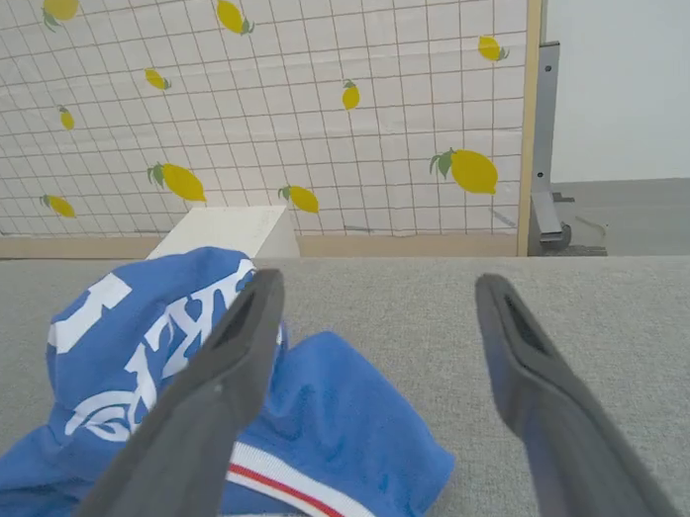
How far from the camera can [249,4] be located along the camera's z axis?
75.9cm

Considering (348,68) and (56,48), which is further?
(56,48)

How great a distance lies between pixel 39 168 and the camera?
1.062m

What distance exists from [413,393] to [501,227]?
66.3 cm

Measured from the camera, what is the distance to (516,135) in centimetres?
78.4

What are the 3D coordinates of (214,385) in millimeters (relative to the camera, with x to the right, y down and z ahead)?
(-20, 20, 79)

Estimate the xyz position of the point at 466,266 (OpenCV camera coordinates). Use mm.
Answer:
(104, 7, 409)

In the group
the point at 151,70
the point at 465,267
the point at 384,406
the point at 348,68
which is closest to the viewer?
the point at 384,406

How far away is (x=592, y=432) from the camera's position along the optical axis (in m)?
0.071

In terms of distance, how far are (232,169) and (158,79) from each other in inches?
7.97

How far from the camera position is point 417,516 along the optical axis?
0.216 metres

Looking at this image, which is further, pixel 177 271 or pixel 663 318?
pixel 663 318

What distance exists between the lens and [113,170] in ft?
3.344

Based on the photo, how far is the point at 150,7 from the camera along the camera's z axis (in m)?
0.795

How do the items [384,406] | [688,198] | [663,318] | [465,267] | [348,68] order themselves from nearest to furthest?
1. [384,406]
2. [663,318]
3. [465,267]
4. [348,68]
5. [688,198]

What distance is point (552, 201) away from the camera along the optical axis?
0.955 meters

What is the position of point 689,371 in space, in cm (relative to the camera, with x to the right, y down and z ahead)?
(20.0, 6.5, 27.5)

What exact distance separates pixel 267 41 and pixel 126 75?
0.284 metres

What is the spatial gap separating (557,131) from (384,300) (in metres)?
0.747

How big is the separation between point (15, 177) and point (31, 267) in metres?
0.721

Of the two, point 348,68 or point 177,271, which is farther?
point 348,68

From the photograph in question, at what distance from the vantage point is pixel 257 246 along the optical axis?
0.872 metres

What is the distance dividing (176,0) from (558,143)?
0.747 metres
